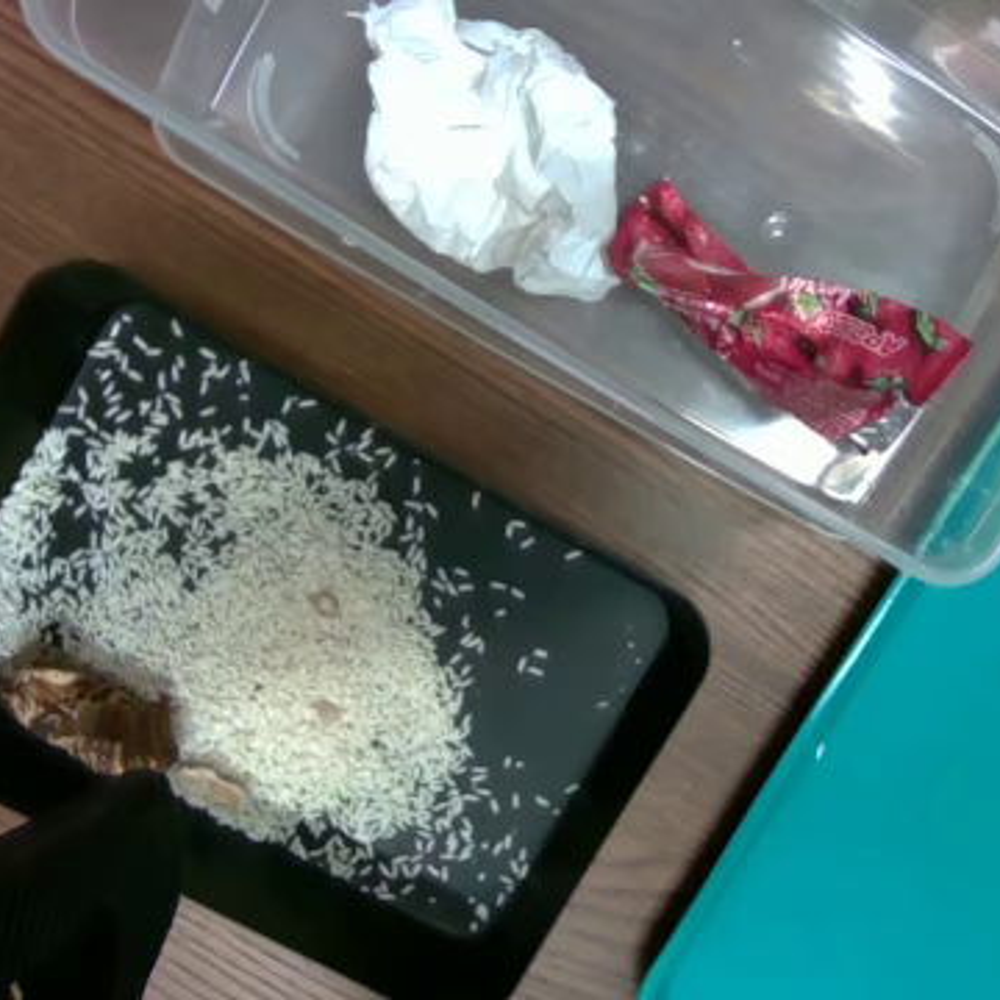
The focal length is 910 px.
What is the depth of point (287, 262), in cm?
34.2
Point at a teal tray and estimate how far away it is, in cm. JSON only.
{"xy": [870, 901], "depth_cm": 37.9}
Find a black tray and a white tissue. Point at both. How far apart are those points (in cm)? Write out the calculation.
Black tray: pixel (579, 723), depth ≈ 36.5 cm
White tissue: pixel (493, 112), depth ≈ 30.5 cm
Offset in the image plane ≈ 22.3 cm
Depth offset = 36.5 - 30.5 = 6.0 cm
Straight-line distance = √(offset in the image plane² + depth offset²) = √(22.3² + 6.0²) = 23.1 cm
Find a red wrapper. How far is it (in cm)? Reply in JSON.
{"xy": [840, 351], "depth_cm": 30.8}
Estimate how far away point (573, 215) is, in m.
0.305
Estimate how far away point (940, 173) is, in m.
0.353
